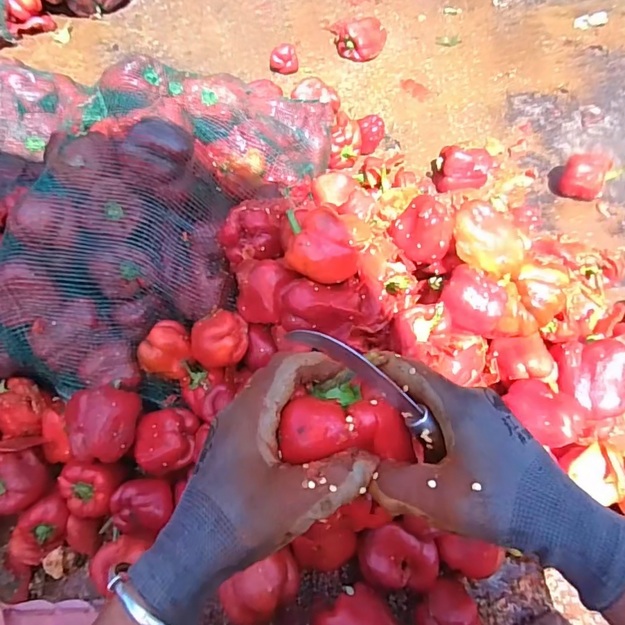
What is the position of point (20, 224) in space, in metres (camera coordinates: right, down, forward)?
(-0.410, -0.123, 0.657)

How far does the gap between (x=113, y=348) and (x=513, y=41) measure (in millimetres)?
1326

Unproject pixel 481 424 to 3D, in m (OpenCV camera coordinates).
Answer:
(0.093, 0.061, 0.257)

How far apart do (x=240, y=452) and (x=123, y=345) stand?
52.1 centimetres

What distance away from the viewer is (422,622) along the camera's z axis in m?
0.574

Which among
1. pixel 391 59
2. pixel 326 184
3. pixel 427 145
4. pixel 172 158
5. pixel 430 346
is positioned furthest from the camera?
pixel 391 59

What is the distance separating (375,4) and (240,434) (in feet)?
5.168

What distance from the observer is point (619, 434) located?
71.8 cm

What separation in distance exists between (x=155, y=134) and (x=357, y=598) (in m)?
0.665

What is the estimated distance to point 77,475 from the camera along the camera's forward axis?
2.162ft

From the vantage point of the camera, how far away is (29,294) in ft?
2.181

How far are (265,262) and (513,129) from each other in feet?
2.586

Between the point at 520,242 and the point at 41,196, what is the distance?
0.671m

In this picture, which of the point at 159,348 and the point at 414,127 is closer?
the point at 159,348

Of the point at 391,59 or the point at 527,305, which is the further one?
the point at 391,59

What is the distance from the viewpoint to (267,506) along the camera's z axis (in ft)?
0.827

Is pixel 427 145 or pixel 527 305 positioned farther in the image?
pixel 427 145

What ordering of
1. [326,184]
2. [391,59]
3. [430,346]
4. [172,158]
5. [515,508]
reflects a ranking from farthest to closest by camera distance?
[391,59]
[326,184]
[172,158]
[430,346]
[515,508]

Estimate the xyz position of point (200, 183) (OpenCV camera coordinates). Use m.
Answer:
(-0.173, -0.200, 0.724)

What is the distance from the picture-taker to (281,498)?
252 mm

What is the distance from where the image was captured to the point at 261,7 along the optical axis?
1504 mm

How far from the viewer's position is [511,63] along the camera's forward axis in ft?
4.137

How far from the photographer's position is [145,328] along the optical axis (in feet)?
2.407
